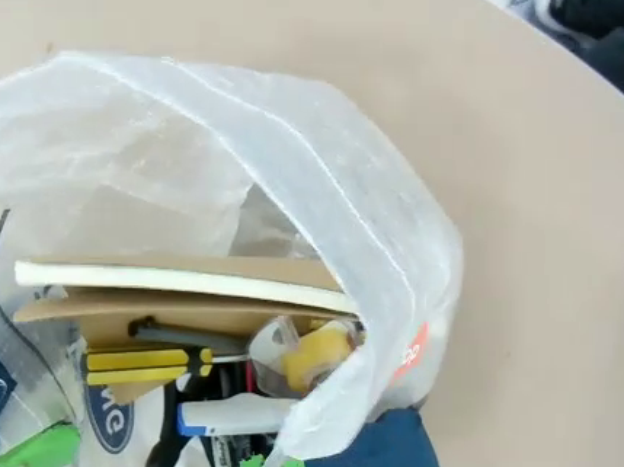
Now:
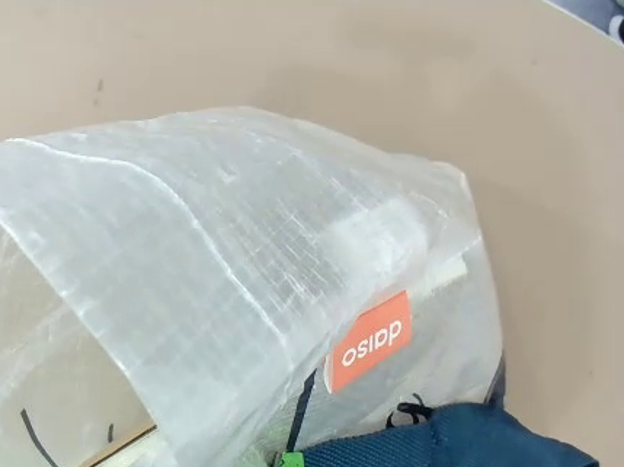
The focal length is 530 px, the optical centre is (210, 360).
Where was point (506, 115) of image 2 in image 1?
[441, 104]
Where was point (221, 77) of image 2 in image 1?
[171, 49]
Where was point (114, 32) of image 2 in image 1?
out of view
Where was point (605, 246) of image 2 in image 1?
[528, 233]
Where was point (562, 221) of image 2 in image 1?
[486, 206]
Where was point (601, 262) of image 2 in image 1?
[523, 247]
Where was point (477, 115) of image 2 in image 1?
[413, 102]
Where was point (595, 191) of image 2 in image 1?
[522, 180]
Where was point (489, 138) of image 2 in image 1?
[422, 124]
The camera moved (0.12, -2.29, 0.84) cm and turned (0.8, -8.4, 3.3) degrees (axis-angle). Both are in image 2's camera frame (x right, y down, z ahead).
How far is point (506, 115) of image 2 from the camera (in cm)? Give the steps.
Match in image 1: (441, 104)
Lens distortion: too large to triangulate
Depth by eye ~ 27.0 cm
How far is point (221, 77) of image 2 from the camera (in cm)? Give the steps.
Match in image 1: (171, 49)
Lens distortion: too large to triangulate
Depth by eye ~ 34.5 cm
